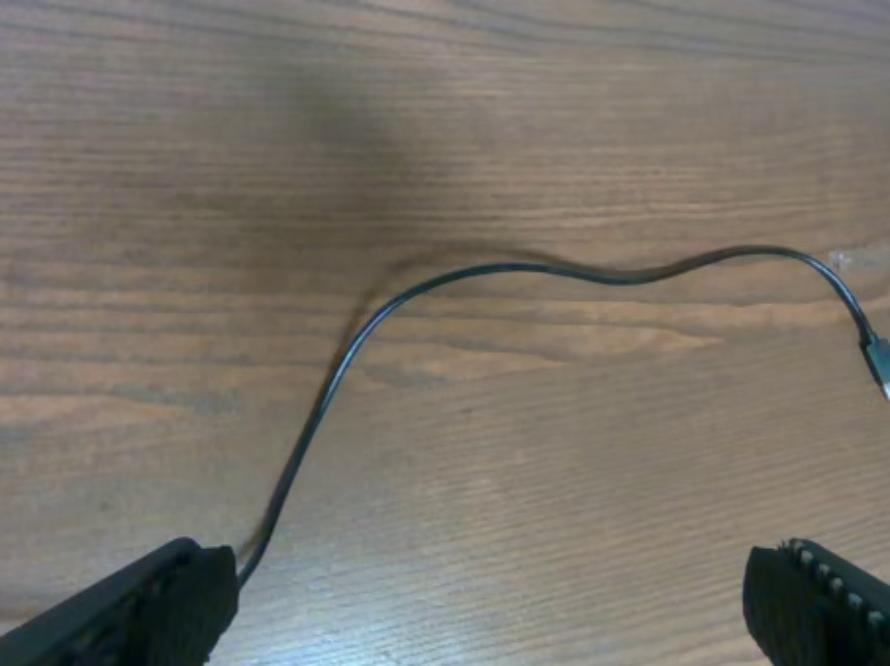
Is the small plug seen at (879, 355) on the gripper's right or left side? Tell me briefly.
Answer: For the small plug seen at (879, 355), it's right.
How far does the hand have to reach forward to get level with the small plug seen at (879, 355)? Tell me briefly.
Answer: Looks like 29.4 cm.
